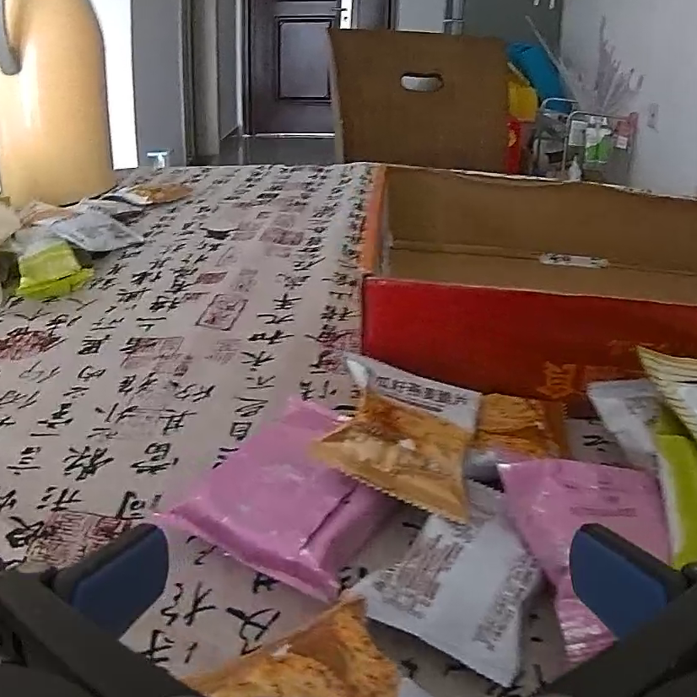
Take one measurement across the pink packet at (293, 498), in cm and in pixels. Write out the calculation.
Actual span ≈ 6.3 cm
Edge pixels: (230, 457), (364, 545)
Apparent span = √((364 − 230)² + (545 − 457)²) = 160 px
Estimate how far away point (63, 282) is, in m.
0.41
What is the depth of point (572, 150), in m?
2.01
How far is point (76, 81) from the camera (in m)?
0.56
